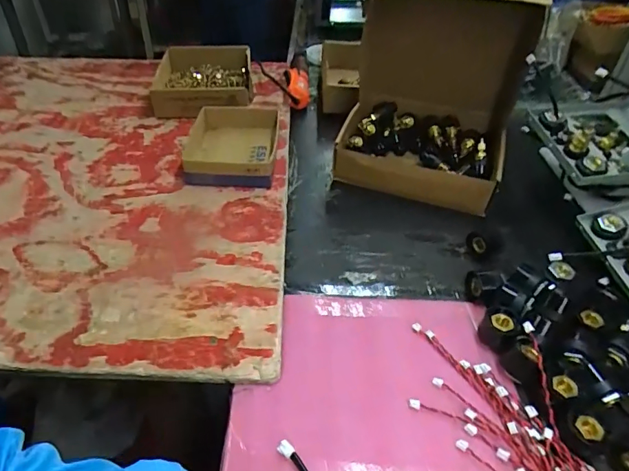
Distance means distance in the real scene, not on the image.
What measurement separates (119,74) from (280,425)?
0.83m

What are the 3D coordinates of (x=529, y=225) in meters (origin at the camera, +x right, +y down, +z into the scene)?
(0.312, -0.014, 0.664)

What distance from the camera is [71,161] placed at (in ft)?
2.26

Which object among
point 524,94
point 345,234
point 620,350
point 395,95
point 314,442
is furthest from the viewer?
point 524,94

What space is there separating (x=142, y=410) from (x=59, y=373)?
353 mm

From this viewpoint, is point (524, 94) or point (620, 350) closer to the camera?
point (620, 350)

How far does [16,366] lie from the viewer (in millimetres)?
434

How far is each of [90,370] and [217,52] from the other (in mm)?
697

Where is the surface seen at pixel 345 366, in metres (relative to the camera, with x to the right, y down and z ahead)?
(0.032, 0.135, 0.463)

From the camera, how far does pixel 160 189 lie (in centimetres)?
66.3

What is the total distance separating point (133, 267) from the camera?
53.9 cm

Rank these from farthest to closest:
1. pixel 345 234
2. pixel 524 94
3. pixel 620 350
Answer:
1. pixel 524 94
2. pixel 345 234
3. pixel 620 350

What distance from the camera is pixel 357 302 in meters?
0.53

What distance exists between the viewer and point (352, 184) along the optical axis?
0.71m

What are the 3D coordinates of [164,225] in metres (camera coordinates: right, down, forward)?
(-0.205, -0.014, 0.604)

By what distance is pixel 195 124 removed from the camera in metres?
0.80

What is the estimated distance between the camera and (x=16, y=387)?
2.455 feet

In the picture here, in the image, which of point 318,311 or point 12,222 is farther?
point 12,222

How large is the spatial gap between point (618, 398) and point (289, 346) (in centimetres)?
31.5

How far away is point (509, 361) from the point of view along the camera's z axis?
18.24 inches

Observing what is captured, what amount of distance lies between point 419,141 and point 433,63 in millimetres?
143

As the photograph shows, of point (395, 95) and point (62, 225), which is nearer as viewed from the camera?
point (62, 225)

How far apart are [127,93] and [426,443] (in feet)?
2.60
